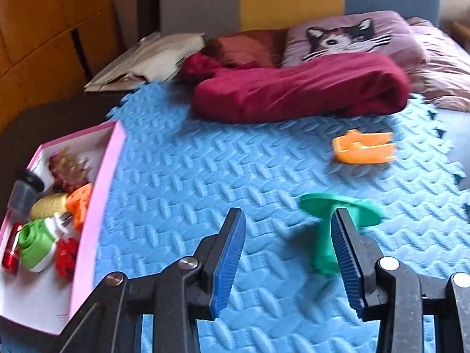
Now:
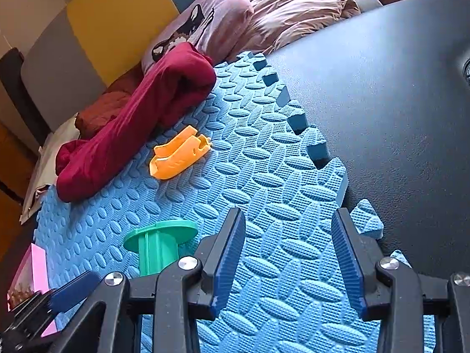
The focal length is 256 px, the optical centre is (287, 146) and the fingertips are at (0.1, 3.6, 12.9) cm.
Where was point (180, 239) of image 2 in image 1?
[362, 222]
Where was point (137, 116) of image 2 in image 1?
[336, 90]
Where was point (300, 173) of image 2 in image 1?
[457, 219]
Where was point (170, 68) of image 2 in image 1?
[391, 75]
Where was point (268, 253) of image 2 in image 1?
[425, 265]
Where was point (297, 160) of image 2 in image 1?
[456, 209]
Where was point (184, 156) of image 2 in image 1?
[374, 154]
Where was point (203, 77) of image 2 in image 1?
[404, 99]
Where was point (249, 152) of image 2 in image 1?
[424, 183]
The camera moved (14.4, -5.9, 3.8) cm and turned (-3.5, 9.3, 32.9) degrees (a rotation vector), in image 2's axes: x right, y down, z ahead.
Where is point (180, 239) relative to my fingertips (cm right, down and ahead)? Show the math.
Match in image 1: (362, 222)
Lens distortion: too large to triangulate
Estimated depth ≈ 18.8 cm
Right of the camera ≈ -8.9 cm
Down from the camera ≈ 7.7 cm
From the fingertips = (right, down, depth) - fingertips = (-8.9, 7.7, 18.8) - (0.1, 3.6, 12.9) = (-9.0, 4.1, 5.9) cm
Between the fingers? no
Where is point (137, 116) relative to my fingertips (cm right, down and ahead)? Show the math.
Match in image 1: (336, 90)
Lens distortion: too large to triangulate
Estimated depth ≈ 27.4 cm
Right of the camera ≈ -18.5 cm
Down from the camera ≈ -3.6 cm
From the fingertips = (right, down, depth) - fingertips = (-18.5, -3.6, 27.4) - (0.1, 3.6, 12.9) = (-18.6, -7.2, 14.5) cm
Between the fingers? no
